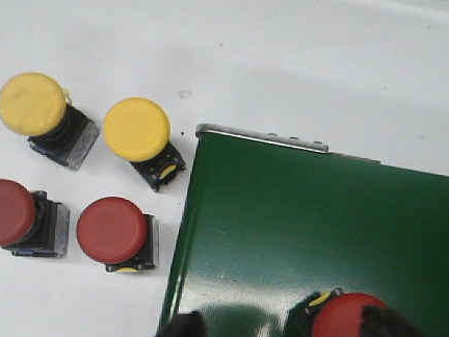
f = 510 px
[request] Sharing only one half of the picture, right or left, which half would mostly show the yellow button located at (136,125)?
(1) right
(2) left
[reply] 2
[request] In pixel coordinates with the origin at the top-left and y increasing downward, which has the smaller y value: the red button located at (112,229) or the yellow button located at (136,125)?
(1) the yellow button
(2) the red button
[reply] 1
